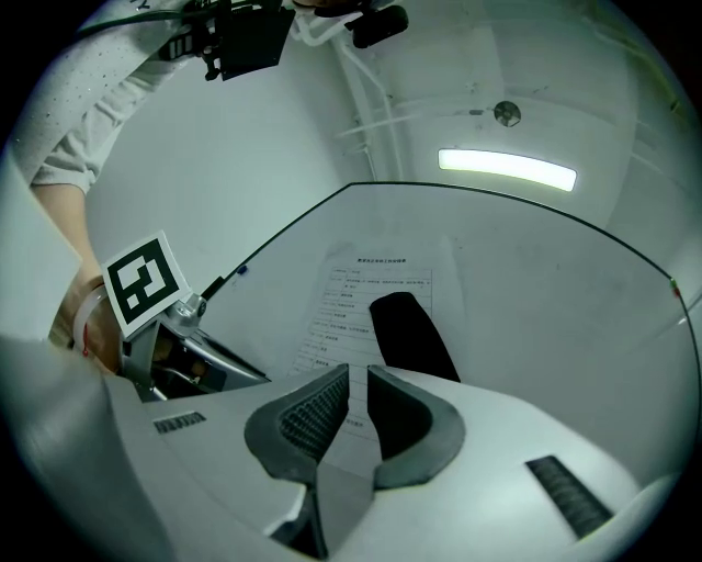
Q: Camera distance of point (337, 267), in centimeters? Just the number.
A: 28.7
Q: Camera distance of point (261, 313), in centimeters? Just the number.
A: 26.5
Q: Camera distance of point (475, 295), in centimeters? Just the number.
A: 18.1
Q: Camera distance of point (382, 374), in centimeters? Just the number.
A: 8.4
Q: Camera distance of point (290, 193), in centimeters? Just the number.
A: 148.1
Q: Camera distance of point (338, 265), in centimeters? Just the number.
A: 29.0
